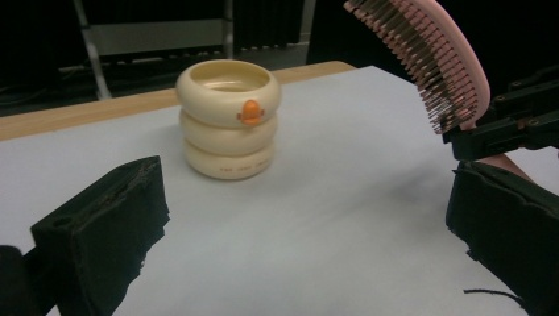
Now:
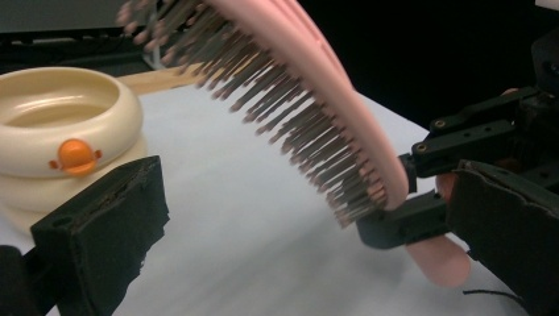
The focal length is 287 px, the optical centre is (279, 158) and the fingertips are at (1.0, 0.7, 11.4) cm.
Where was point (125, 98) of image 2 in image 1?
[273, 82]
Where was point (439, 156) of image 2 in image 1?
[515, 102]
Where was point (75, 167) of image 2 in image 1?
[250, 120]
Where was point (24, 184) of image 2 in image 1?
[209, 131]
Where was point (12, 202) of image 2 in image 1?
[197, 143]
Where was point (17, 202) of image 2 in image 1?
[200, 143]
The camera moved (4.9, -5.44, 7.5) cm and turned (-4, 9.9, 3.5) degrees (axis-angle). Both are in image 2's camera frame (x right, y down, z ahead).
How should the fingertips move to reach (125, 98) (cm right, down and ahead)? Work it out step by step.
In image 1: (273, 82)
Lens distortion: small
Corrected for the turn = (273, 82) rotated by (4, -9.9, -3.5) degrees = (217, 60)
Disparity in x = 217 - 125 = 92 px
Pixels from centre = 217 - 279 = -62 px
Depth = (focal length * move right - pixels from centre * move ahead) / disparity = (287 * 4.9 - (-62) * 7.5) / 92 = (1406.3 - (-465)) / 92 = 1871.3 / 92 = 20.3 cm
Right of the camera = (x - centre x) * depth / focal length = (125 - 279) * 20.3 / 287 = -10.9 cm
Down from the camera = (y - centre y) * depth / focal length = (98 - 158) * 20.3 / 287 = -4.2 cm
From the fingertips = (right, down, depth) - fingertips = (-10.9, -4.2, 20.3) - (1.0, 0.7, 11.4) = (-11.9, -4.9, 8.9) cm
Would the fingertips close on that exact spot? no
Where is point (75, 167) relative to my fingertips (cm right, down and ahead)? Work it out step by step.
In image 1: (250, 120)
Lens distortion: small
Corrected for the turn = (250, 120) rotated by (4, -9.9, -3.5) degrees = (195, 101)
Disparity in x = 195 - 75 = 120 px
Pixels from centre = 195 - 279 = -84 px
Depth = (focal length * move right - pixels from centre * move ahead) / disparity = (287 * 4.9 - (-84) * 7.5) / 120 = (1406.3 - (-630)) / 120 = 2036.3 / 120 = 17.0 cm
Right of the camera = (x - centre x) * depth / focal length = (75 - 279) * 17.0 / 287 = -12.1 cm
Down from the camera = (y - centre y) * depth / focal length = (167 - 158) * 17.0 / 287 = 0.5 cm
From the fingertips = (right, down, depth) - fingertips = (-12.1, 0.5, 17.0) - (1.0, 0.7, 11.4) = (-13.1, -0.2, 5.6) cm
Would the fingertips close on that exact spot? no
